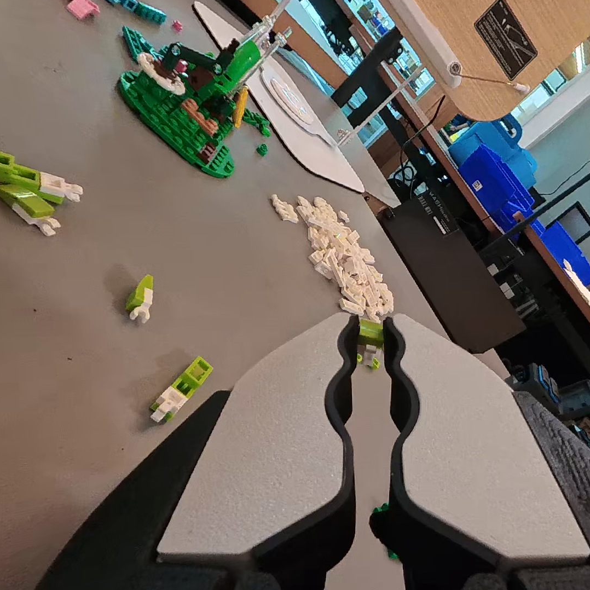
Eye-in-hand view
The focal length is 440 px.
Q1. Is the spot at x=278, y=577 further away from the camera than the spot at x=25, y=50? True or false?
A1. False

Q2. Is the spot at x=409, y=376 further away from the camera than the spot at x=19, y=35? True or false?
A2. False

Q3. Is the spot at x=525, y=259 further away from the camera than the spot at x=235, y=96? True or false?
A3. True

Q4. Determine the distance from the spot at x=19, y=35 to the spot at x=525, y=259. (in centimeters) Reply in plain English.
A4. They're about 168.2 cm apart.

